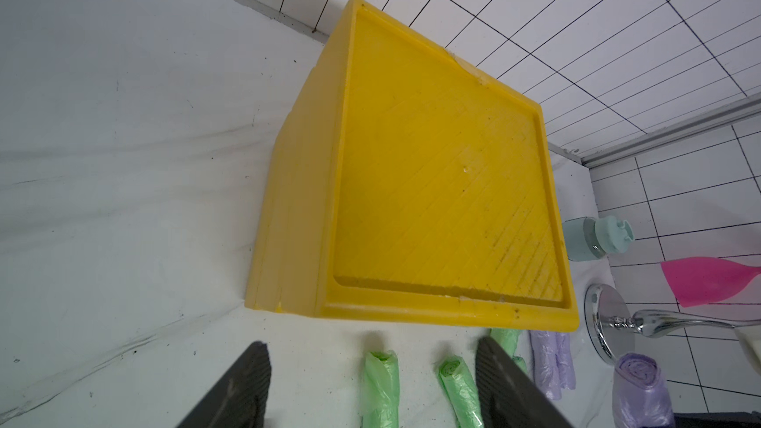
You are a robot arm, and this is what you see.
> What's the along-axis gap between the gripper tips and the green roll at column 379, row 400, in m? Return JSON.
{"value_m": 0.122}
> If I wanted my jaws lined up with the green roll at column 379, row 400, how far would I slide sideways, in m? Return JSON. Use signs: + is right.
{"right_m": 0.015}
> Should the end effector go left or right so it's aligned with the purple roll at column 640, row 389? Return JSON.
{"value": "right"}
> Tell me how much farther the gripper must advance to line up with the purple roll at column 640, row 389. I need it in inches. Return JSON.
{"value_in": 3.3}
